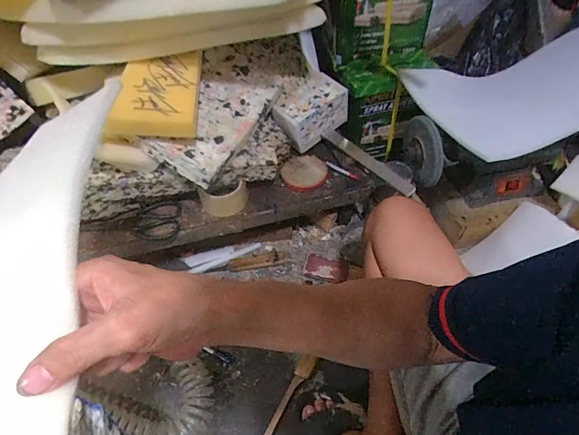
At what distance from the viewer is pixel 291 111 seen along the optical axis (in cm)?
83.0

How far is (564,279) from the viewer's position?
0.30 m

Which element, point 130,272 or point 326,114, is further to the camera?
point 326,114

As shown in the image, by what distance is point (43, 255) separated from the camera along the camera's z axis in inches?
9.40

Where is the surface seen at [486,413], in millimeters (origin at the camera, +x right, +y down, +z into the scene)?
(186, 185, 346)

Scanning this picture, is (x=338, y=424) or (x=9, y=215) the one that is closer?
(x=9, y=215)

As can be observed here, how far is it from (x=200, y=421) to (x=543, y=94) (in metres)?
1.24

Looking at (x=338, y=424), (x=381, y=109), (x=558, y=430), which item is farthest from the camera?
(x=381, y=109)

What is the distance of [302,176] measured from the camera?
2.658ft

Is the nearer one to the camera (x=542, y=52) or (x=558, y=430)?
(x=558, y=430)

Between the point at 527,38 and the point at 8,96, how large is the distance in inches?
55.58

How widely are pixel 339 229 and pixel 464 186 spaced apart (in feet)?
1.09

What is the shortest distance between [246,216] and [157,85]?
0.30 meters

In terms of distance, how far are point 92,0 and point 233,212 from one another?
418 mm

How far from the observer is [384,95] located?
947mm

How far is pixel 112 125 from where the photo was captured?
2.050 ft

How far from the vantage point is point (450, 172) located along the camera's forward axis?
0.94m

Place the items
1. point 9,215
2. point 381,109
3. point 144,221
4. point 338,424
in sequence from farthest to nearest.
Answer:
point 381,109 → point 144,221 → point 338,424 → point 9,215

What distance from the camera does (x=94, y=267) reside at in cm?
23.8

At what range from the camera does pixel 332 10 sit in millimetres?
779

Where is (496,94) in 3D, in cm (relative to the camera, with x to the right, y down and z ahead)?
(58.3, -34.6, 103.5)

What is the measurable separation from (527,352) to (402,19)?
0.85m

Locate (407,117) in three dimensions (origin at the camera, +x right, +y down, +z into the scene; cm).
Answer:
(32.2, -27.3, 100.3)
